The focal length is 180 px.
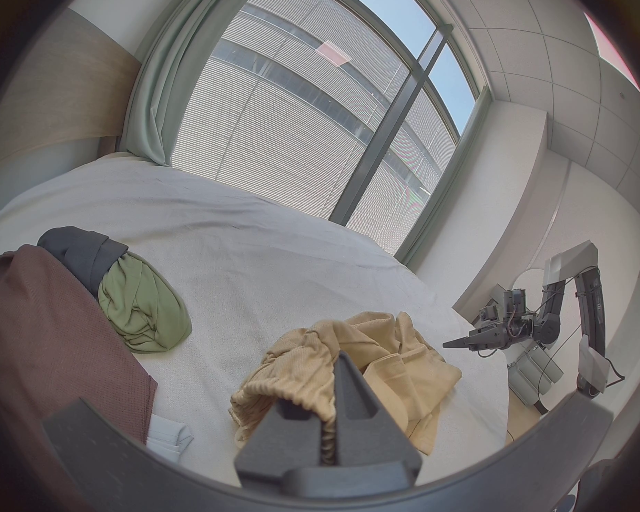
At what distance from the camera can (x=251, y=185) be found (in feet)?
3.591

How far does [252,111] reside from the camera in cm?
84.0

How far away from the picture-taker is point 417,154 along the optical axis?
1.482 m

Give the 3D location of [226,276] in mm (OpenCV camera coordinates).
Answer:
(-173, 38, 307)

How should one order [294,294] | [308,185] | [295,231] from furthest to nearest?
[308,185] → [295,231] → [294,294]

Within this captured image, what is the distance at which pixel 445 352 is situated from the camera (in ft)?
1.343

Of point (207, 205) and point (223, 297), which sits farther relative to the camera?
point (207, 205)

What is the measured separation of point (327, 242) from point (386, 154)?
1.092 m

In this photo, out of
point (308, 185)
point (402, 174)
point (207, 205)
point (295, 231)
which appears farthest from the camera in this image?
point (402, 174)

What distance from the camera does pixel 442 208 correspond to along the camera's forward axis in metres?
1.775

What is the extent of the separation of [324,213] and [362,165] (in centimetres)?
51.4

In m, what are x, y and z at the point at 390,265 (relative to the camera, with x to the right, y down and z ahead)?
(0.436, 0.060, 1.052)

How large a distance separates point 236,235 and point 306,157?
3.155ft

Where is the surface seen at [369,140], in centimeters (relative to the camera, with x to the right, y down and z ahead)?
(41.7, -97.5, 131.5)

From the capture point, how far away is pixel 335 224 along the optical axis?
4.514 feet

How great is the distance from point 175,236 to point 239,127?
2.996 ft

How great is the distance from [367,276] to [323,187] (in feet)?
3.111

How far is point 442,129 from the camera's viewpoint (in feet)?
4.834

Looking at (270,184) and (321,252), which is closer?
(321,252)

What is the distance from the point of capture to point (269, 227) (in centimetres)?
63.6

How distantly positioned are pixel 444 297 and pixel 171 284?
2168 millimetres

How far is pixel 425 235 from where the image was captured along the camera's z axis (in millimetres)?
1841
